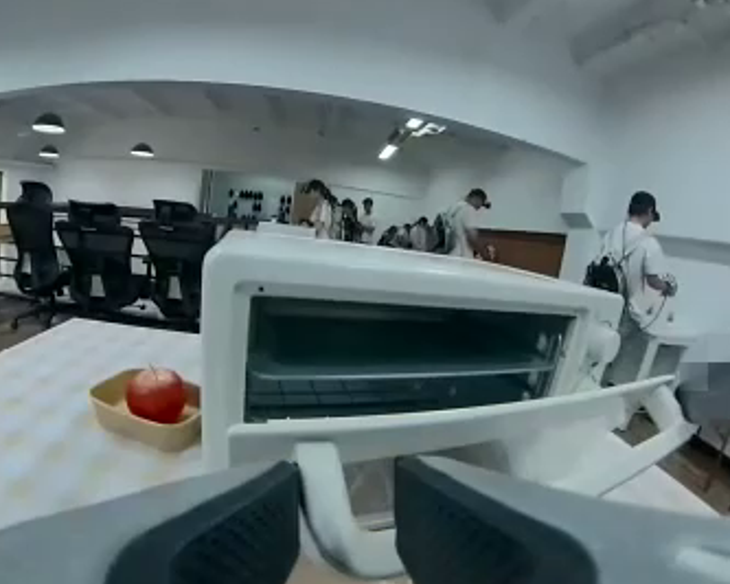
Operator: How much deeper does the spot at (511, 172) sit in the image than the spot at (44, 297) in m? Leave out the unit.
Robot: 2.43
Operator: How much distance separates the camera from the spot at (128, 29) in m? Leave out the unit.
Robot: 2.09
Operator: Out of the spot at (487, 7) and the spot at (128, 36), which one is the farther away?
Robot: spot at (487, 7)
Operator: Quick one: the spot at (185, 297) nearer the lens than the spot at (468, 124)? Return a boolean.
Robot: True
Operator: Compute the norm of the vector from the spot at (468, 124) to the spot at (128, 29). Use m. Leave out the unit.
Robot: 3.18
